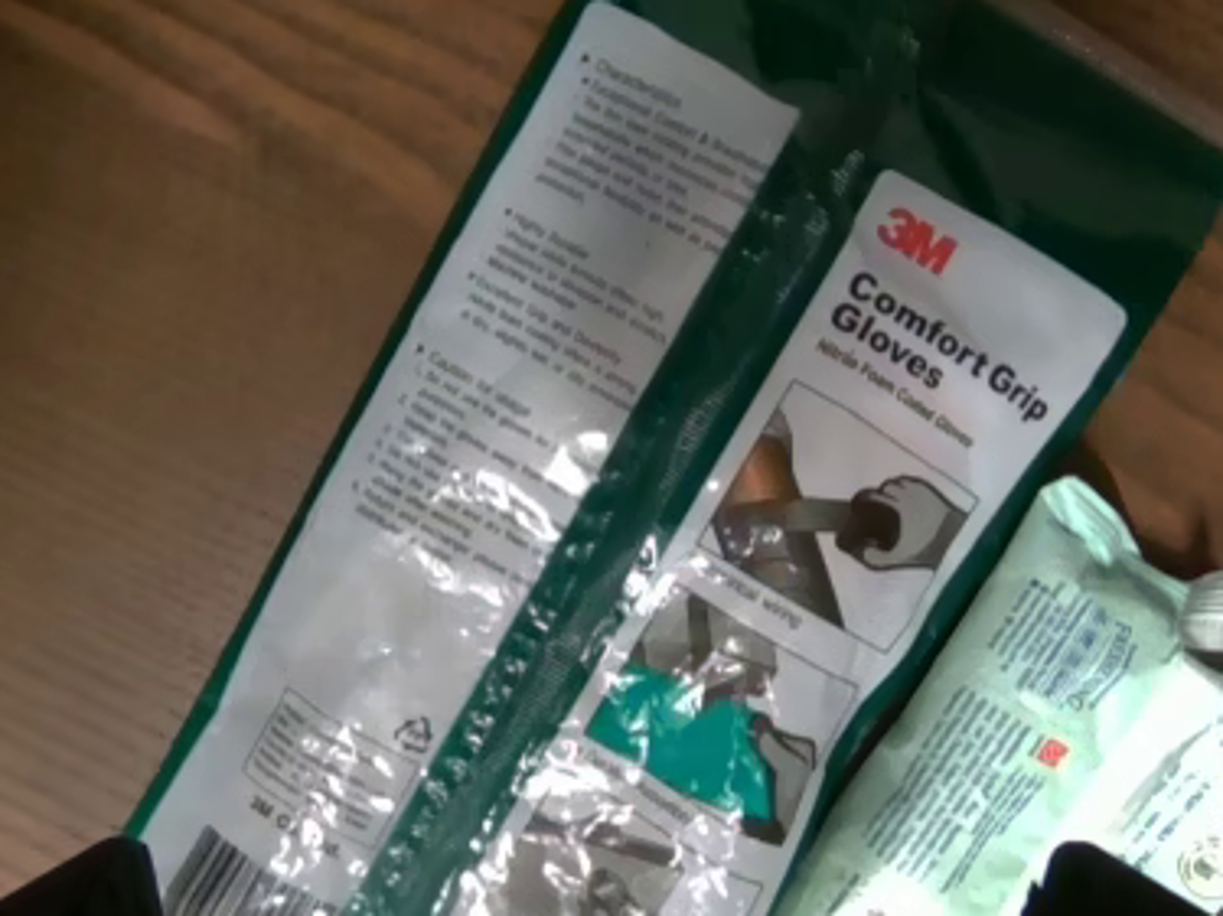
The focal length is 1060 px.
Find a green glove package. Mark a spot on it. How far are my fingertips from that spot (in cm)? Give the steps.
Where the fingertips would meet: pixel (574, 901), depth ≈ 9.5 cm
Green glove package: pixel (826, 229), depth ≈ 21.1 cm
Forward = object depth − fingertip depth = 21.1 − 9.5 = 11.6 cm
Right of the fingertips ≈ 4.9 cm
Down from the fingertips ≈ -9.3 cm
Distance = √(forward² + right² + down²) = √(11.6² + 4.9² + (-9.3)²) = 15.7 cm
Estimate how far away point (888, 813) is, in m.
0.221
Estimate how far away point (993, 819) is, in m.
0.216
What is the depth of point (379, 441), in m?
0.226
